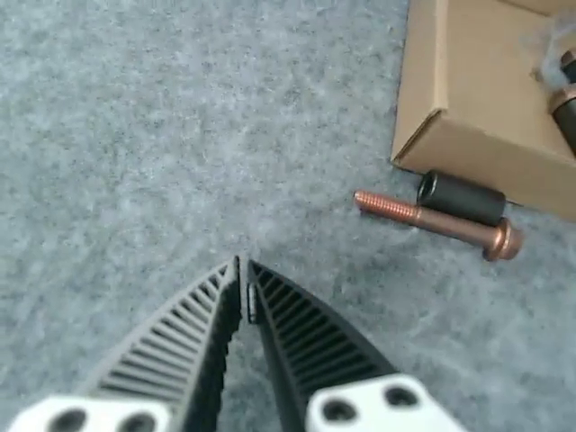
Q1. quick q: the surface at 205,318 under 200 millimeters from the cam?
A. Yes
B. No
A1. A.

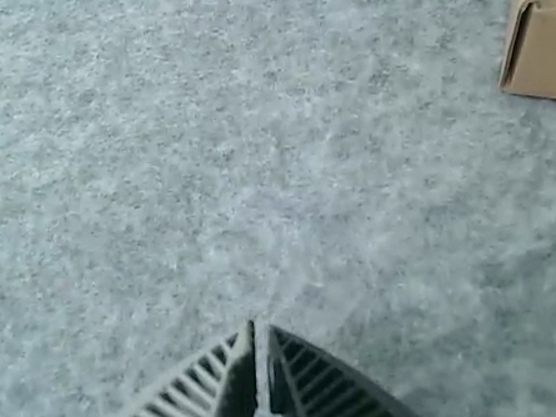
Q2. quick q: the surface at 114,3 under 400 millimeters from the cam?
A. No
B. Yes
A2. B.

